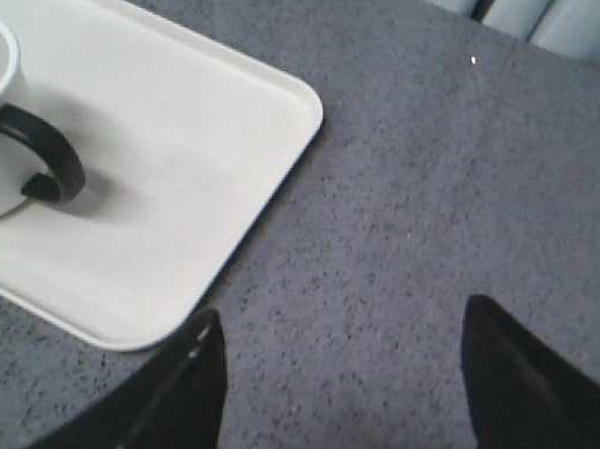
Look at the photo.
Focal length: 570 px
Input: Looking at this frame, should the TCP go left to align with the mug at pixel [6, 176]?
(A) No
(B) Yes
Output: B
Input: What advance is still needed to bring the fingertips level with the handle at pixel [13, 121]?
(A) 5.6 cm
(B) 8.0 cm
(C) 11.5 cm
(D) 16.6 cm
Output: D
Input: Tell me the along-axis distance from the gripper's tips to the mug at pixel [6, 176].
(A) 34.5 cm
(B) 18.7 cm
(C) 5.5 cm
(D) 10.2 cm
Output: B
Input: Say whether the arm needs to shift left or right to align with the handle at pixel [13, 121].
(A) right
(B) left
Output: B
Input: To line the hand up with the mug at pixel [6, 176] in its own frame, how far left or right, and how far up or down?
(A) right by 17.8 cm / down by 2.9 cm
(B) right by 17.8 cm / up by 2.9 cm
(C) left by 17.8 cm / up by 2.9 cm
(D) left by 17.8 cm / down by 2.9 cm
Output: D
